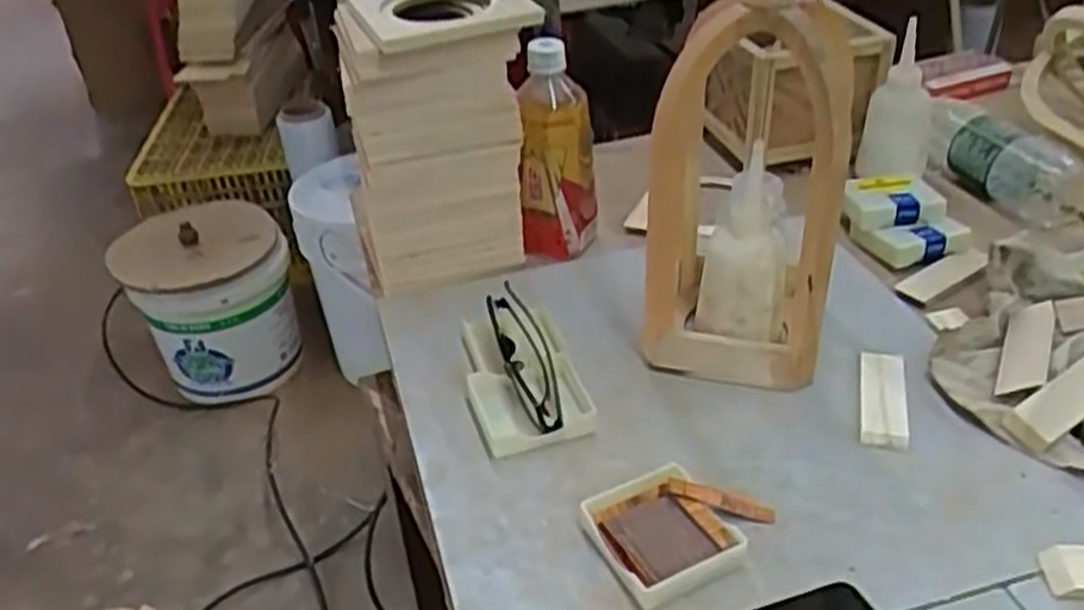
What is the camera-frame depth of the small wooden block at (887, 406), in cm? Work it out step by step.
Opposite edges: (884, 354), (884, 447)
Physical span across the view ≈ 6.4 cm
Span in the image = 447 − 354 = 93 px
Focal length ≈ 920 px
Distance = focal length × physical span ÷ span in the image = 920 × 6.4 ÷ 93 = 63.3 cm
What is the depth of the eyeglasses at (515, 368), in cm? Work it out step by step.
Opposite edges: (505, 281), (552, 433)
Physical span across the view ≈ 11.4 cm
Span in the image = √((552 − 505)² + (433 − 281)²) = 159 px
Distance = focal length × physical span ÷ span in the image = 920 × 11.4 ÷ 159 = 66.0 cm
